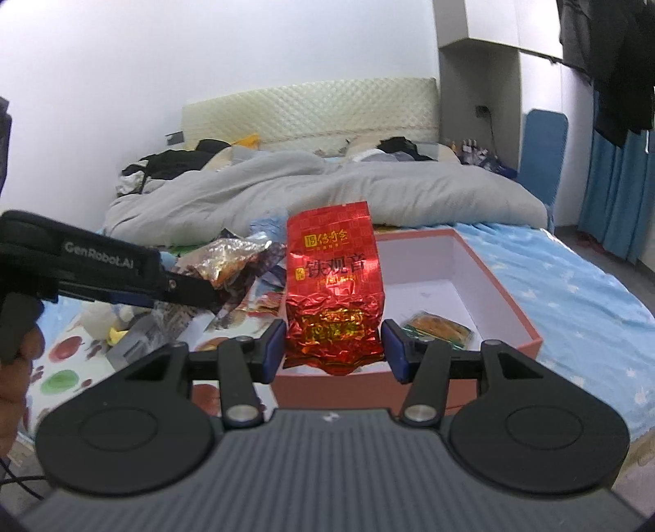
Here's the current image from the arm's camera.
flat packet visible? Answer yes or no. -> Yes.
